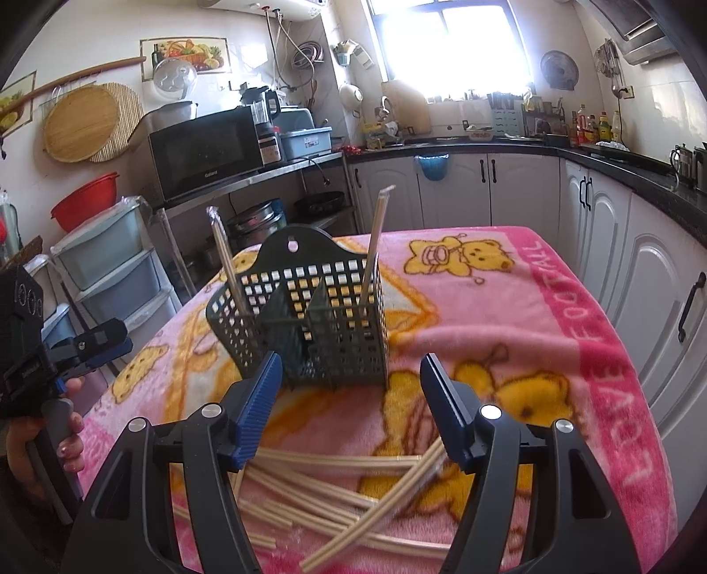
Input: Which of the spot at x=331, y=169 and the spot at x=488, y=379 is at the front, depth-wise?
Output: The spot at x=488, y=379.
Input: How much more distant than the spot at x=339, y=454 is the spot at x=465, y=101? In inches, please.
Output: 48.5 inches.
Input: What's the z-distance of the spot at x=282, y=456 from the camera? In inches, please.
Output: 8.3 inches.
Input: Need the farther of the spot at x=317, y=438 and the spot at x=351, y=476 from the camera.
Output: The spot at x=317, y=438.
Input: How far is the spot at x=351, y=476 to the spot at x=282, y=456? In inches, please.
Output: 2.7 inches.
